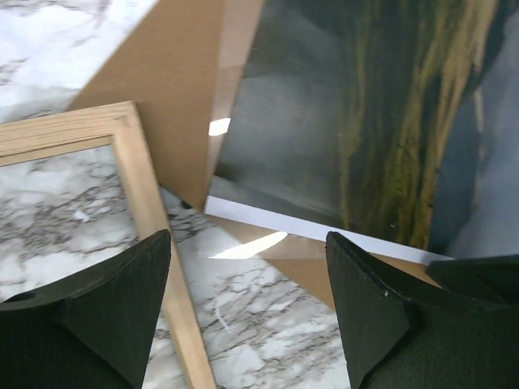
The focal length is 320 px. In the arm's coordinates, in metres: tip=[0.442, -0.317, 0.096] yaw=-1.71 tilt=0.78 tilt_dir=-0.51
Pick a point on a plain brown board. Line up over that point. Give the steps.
Plain brown board: at (163, 69)
Going straight down, the gripper lands at: (217, 211)
Offset right in the image ≈ -0.032 m
Offset up in the image ≈ 0.088 m
Image right, in the arm's axes = (cos(yaw), sin(yaw)) = (cos(-1.71), sin(-1.71)) = (-0.139, -0.990)
Image up, in the arm's axes = (-sin(yaw), cos(yaw)) = (0.990, -0.139)
Move = offset right * image right + offset up * image up = -0.032 * (-0.139, -0.990) + 0.088 * (0.990, -0.139) = (0.092, 0.019) m
Target = tip + move = (0.442, -0.317) + (0.092, 0.019) = (0.534, -0.298) m
Length of the move = sqrt(0.092^2 + 0.019^2) = 0.094 m
Already lined up (within 0.02 m)? 0.094 >= 0.02, so no
